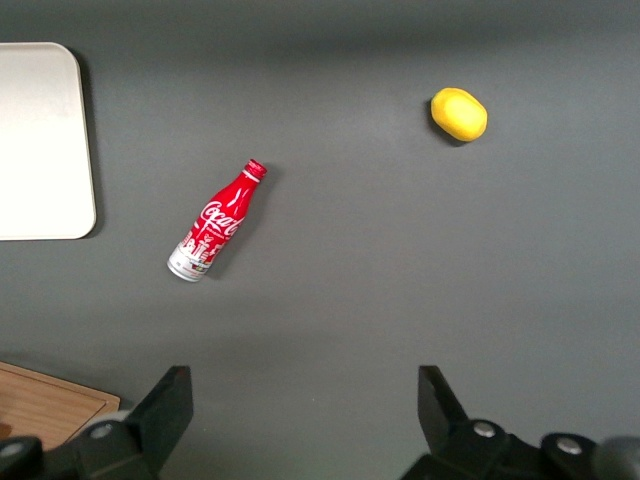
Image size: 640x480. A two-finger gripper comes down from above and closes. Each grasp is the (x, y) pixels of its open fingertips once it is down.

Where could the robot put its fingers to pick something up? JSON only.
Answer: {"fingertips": [[441, 139], [472, 92]]}

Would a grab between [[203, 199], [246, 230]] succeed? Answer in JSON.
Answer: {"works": true}

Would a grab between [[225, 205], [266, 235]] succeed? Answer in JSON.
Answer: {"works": false, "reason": "finger_hits_object"}

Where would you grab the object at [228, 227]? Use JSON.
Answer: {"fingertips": [[201, 204], [242, 235]]}

